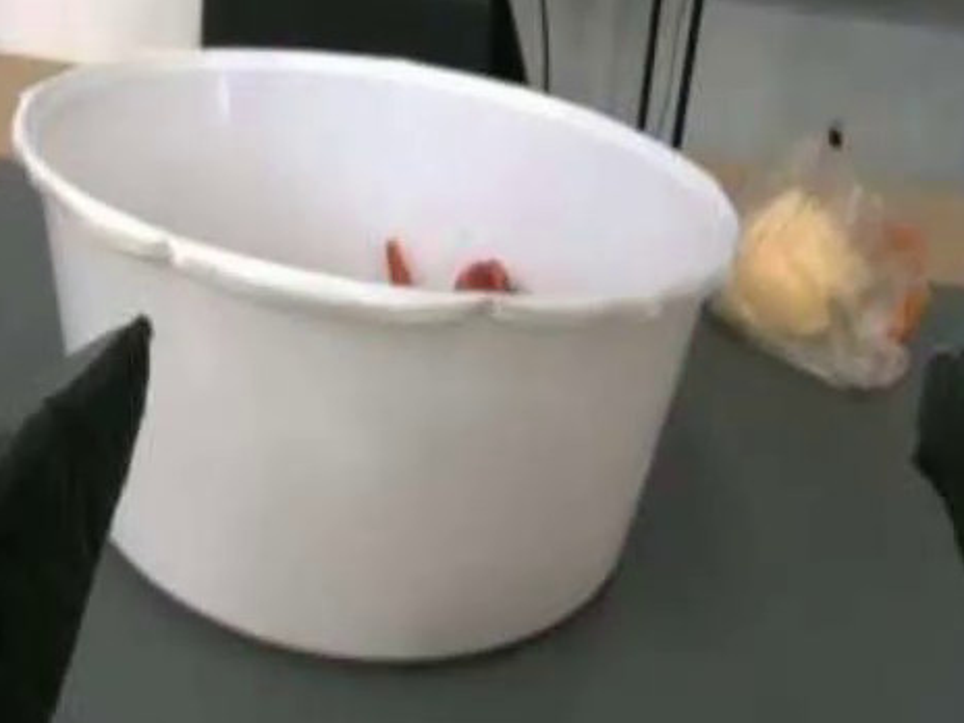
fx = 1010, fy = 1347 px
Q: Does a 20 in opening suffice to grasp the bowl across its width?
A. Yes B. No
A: A
